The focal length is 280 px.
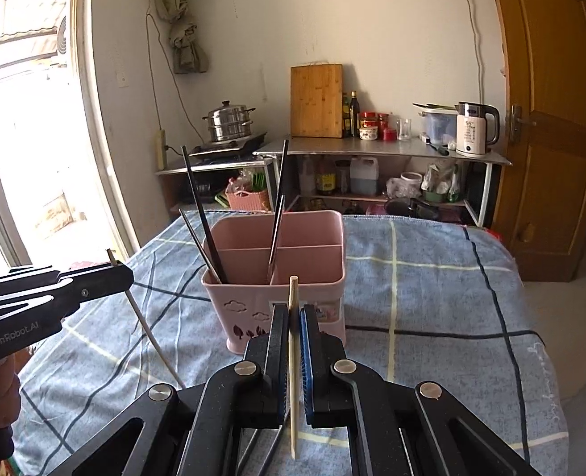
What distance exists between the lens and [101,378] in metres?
0.267

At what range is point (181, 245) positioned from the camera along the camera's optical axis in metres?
0.562

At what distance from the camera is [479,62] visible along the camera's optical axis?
102.5 cm

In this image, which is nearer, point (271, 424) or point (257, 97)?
point (271, 424)

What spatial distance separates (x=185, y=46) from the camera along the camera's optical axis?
1.351 m

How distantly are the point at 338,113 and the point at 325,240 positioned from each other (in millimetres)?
1285

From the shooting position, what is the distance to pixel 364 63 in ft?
4.147

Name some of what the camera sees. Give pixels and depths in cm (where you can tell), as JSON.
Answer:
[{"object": "steamer pot", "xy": [229, 124], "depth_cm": 133.8}, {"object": "wooden door", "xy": [554, 124]}, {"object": "cutting board", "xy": [316, 100], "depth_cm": 140.0}, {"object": "kettle", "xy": [474, 128], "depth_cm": 88.9}]

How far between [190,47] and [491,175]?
6.037 ft

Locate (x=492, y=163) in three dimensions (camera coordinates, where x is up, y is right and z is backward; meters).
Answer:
(0.323, 0.843, -0.908)

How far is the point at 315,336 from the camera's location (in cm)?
9.4

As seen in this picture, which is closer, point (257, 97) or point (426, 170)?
point (426, 170)

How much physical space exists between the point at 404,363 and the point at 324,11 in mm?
1681

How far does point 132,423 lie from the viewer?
0.166 feet

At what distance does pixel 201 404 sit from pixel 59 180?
4059mm

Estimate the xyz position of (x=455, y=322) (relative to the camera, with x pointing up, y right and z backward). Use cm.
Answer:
(-10.8, 21.2, -30.0)

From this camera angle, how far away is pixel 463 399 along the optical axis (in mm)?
205

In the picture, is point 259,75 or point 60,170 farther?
point 60,170
